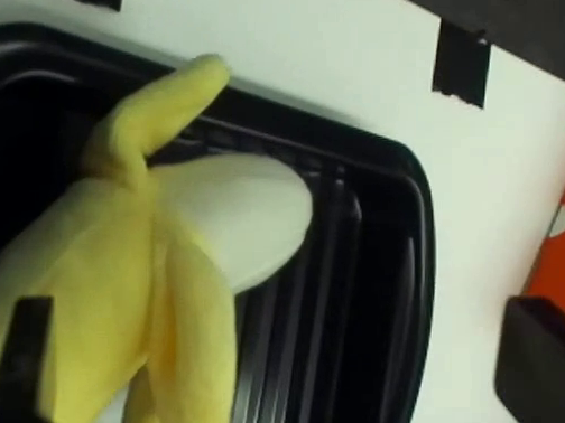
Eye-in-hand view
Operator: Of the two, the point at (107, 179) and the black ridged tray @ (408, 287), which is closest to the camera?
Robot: Of the point at (107, 179) and the black ridged tray @ (408, 287), the lower depth value goes to the point at (107, 179).
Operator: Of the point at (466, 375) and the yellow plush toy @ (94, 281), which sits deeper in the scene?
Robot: Of the point at (466, 375) and the yellow plush toy @ (94, 281), the one sitting further away is the point at (466, 375).
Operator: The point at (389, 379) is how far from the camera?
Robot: Measured from the camera, the point at (389, 379) is 35.4 cm away.
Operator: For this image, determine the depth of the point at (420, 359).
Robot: From the viewpoint of this photo, the point at (420, 359) is 36.1 cm away.
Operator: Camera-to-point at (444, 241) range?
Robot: By my estimate, the point at (444, 241) is 42.6 cm from the camera.
